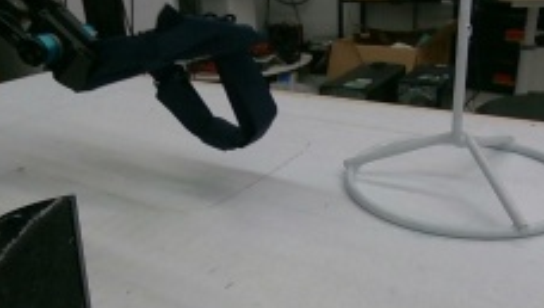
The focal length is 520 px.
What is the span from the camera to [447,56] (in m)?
2.595

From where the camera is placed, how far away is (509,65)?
2425 mm

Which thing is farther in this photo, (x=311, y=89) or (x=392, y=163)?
(x=311, y=89)

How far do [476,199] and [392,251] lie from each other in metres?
0.075

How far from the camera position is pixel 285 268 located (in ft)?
0.775

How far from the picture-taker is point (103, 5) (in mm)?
1445

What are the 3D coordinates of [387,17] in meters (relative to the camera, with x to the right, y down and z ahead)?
(0.697, -0.815, 3.203)

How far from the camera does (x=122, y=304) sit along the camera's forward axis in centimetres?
21.7

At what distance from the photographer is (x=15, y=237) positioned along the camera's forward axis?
0.072m

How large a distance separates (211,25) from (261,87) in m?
0.043

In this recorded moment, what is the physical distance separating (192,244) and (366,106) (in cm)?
25.6

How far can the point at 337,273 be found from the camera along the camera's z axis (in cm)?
23.0

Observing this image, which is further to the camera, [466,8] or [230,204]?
[230,204]

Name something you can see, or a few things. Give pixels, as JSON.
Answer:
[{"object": "white wire rack", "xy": [466, 189]}, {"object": "dark navy strap", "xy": [211, 72]}]

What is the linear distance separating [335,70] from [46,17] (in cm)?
265.2

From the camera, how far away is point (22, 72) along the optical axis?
2.264 meters

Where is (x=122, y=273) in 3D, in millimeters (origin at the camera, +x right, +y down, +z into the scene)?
(-70, 56, 239)

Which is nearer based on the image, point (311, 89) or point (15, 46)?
point (15, 46)
